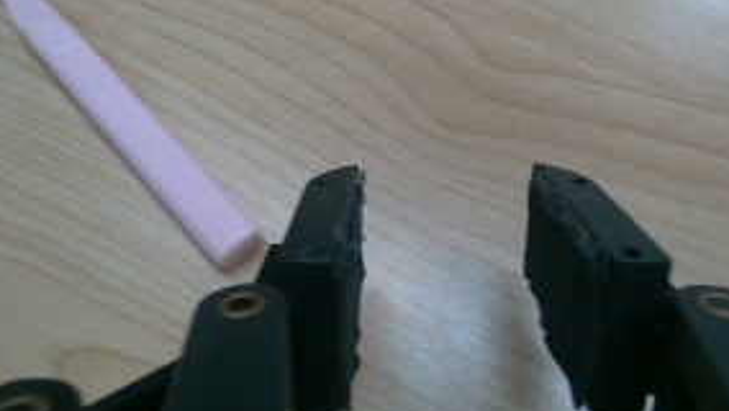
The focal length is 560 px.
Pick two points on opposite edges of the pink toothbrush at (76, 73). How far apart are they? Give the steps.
Actual span: about 1.2 cm
Edges: (65, 84), (96, 56)
Span in pixels = sqrt((96 - 65)^2 + (84 - 56)^2) = 42 px
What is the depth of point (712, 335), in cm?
6.1
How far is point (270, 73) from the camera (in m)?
0.161
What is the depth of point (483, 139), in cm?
14.7
